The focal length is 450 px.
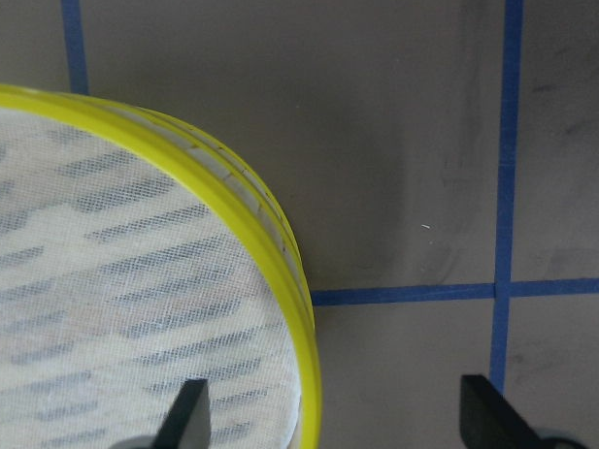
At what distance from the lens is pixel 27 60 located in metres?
0.230

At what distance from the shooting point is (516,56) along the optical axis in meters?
0.232

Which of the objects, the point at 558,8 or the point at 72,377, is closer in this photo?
the point at 72,377

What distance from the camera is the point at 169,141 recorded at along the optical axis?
0.450 ft

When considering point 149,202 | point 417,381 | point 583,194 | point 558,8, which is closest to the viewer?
point 149,202

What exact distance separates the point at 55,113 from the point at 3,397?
0.386 ft

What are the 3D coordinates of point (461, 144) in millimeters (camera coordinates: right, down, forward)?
(88, -44, 242)

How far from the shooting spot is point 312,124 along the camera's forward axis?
0.239 metres

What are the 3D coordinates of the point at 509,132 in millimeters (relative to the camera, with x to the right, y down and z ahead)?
(113, -50, 241)

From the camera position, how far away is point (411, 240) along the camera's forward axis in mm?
254

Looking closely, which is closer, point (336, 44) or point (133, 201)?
point (133, 201)

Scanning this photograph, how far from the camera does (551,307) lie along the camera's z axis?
0.868 feet

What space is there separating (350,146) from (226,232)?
0.112 meters

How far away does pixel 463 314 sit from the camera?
26.5cm

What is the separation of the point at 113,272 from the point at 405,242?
0.157 m

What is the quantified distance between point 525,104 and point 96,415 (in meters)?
0.252

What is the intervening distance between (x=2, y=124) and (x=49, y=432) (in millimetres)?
121

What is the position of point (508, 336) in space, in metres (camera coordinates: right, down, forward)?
(0.125, 0.067, 0.268)

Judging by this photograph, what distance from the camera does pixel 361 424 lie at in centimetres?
28.0

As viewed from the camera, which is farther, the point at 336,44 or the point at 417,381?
the point at 417,381

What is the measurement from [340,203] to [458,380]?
0.134 meters

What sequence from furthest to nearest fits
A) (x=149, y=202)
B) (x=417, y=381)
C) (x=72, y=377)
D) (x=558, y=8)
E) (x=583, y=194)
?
(x=417, y=381), (x=583, y=194), (x=558, y=8), (x=72, y=377), (x=149, y=202)

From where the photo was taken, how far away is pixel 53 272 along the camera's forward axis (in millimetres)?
163
